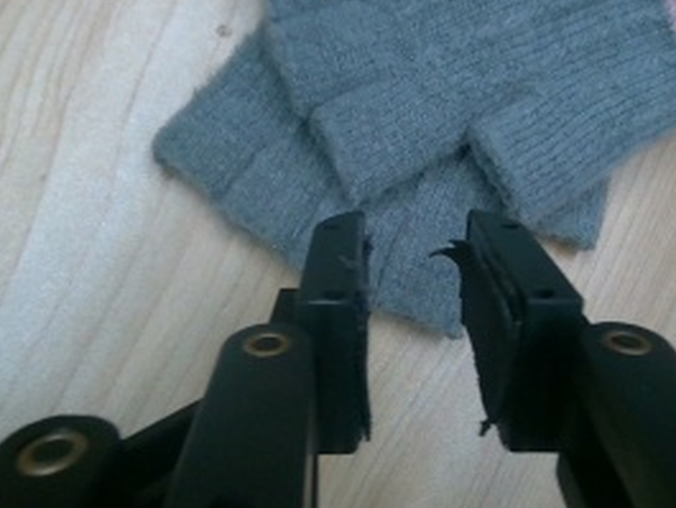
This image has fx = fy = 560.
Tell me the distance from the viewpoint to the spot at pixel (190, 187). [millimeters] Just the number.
151

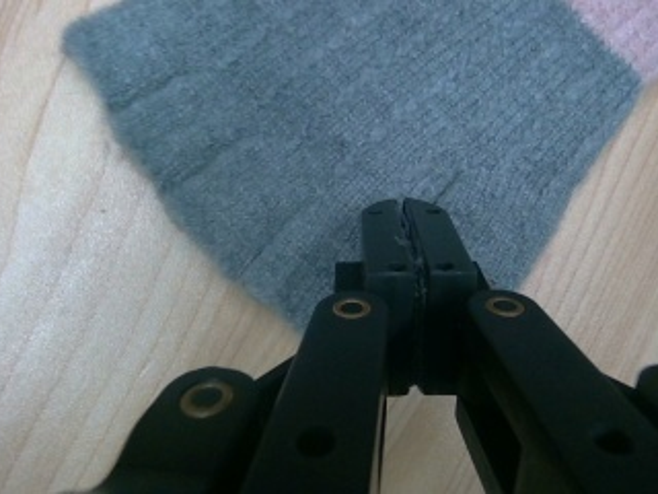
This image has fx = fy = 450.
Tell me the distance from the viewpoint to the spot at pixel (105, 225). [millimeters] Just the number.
110

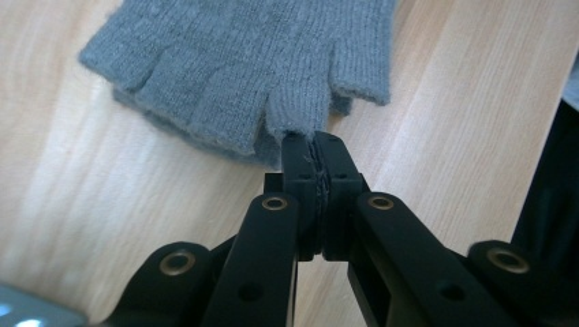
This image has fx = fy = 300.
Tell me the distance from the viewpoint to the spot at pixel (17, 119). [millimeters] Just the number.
147

